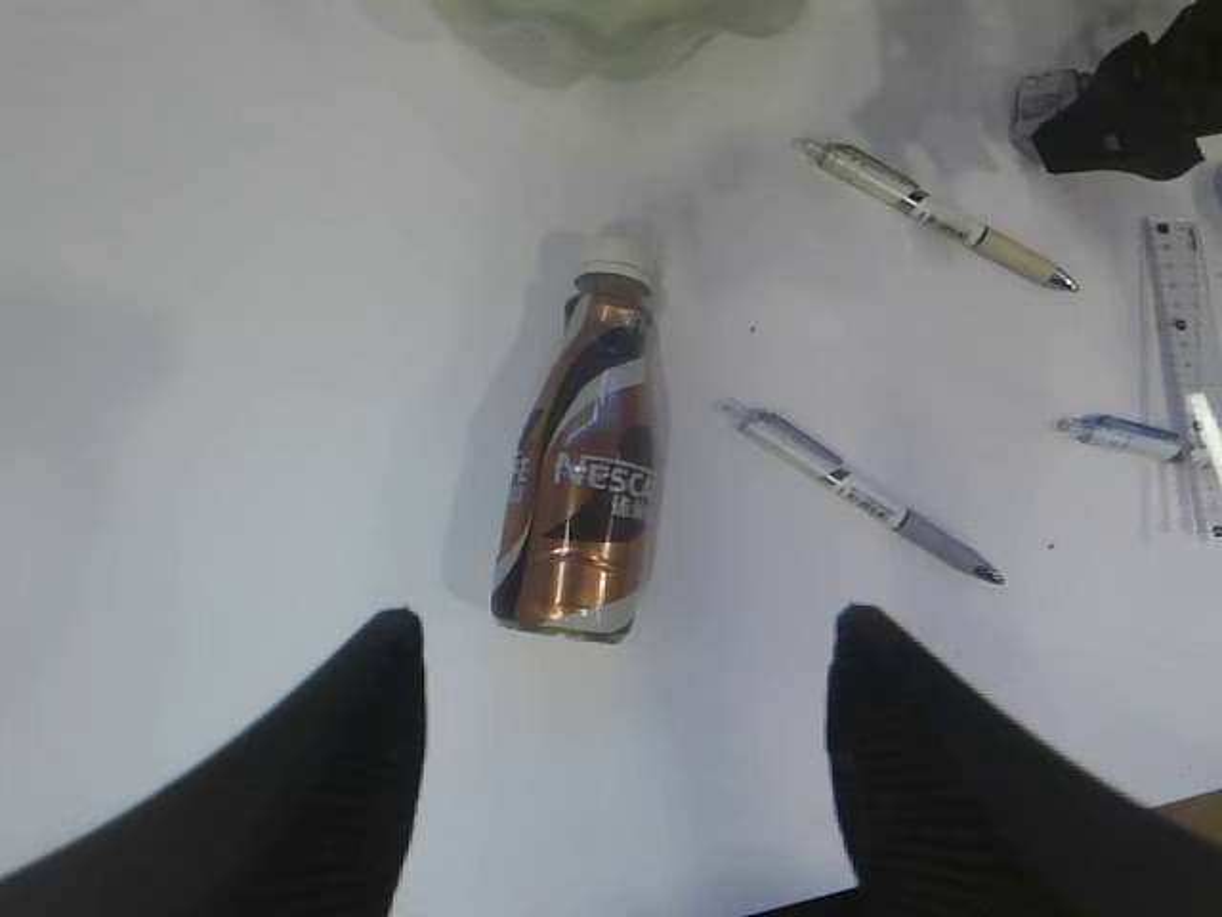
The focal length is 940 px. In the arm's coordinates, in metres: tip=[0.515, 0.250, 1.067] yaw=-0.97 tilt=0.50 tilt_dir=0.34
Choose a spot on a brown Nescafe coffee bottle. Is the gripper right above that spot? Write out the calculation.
Brown Nescafe coffee bottle: pixel (579, 516)
Where the gripper would land: (533, 583)
Offset right in the picture ≈ 0.017 m
Offset up in the picture ≈ 0.025 m
Picture right, in the arm's axes = (cos(yaw), sin(yaw)) = (cos(-0.97), sin(-0.97)) = (0.565, -0.825)
Picture up, in the arm's axes = (-sin(yaw), cos(yaw)) = (0.825, 0.565)
Move = offset right × picture right + offset up × picture up = 0.017 × (0.565, -0.825) + 0.025 × (0.825, 0.565) = (0.030, 0.000) m
Target = tip + move = (0.515, 0.250) + (0.030, 0.000) = (0.545, 0.250) m
Length of the move = √(0.030² + 0.000²) = 0.030 m
Lined up (within 0.02 m)? 0.030 ≥ 0.02, so no
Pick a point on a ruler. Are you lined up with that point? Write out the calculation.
Ruler: pixel (1186, 323)
Where the gripper would land: (533, 583)
Offset right in the picture ≈ 0.314 m
Offset up in the picture ≈ 0.123 m
Picture right, in the arm's axes = (cos(yaw), sin(yaw)) = (cos(-0.97), sin(-0.97)) = (0.565, -0.825)
Picture up, in the arm's axes = (-sin(yaw), cos(yaw)) = (0.825, 0.565)
Move = offset right × picture right + offset up × picture up = 0.314 × (0.565, -0.825) + 0.123 × (0.825, 0.565) = (0.279, -0.190) m
Target = tip + move = (0.515, 0.250) + (0.279, -0.190) = (0.794, 0.060) m
Length of the move = √(0.279² + (-0.190)²) = 0.338 m
Lined up (within 0.02 m)? 0.338 ≥ 0.02, so no
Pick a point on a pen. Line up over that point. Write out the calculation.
Pen: pixel (850, 163)
Where the gripper would land: (533, 583)
Offset right in the picture ≈ 0.146 m
Offset up in the picture ≈ 0.192 m
Picture right, in the arm's axes = (cos(yaw), sin(yaw)) = (cos(-0.97), sin(-0.97)) = (0.565, -0.825)
Picture up, in the arm's axes = (-sin(yaw), cos(yaw)) = (0.825, 0.565)
Move = offset right × picture right + offset up × picture up = 0.146 × (0.565, -0.825) + 0.192 × (0.825, 0.565) = (0.241, -0.012) m
Target = tip + move = (0.515, 0.250) + (0.241, -0.012) = (0.756, 0.238) m
Length of the move = √(0.241² + (-0.012)²) = 0.241 m
Lined up already (within 0.02 m)? 0.241 ≥ 0.02, so no
